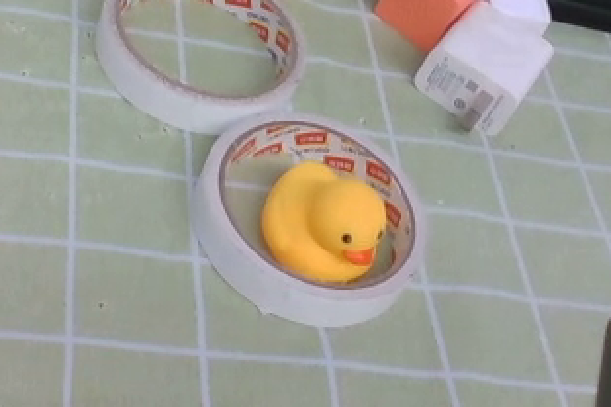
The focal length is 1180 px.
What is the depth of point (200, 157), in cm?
48.8
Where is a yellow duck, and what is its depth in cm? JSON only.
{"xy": [322, 218], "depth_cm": 44.5}
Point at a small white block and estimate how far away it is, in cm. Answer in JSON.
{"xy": [486, 63], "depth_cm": 54.3}
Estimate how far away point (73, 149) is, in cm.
46.9
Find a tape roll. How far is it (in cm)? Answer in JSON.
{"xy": [183, 106], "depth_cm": 48.8}
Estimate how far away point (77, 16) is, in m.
0.52
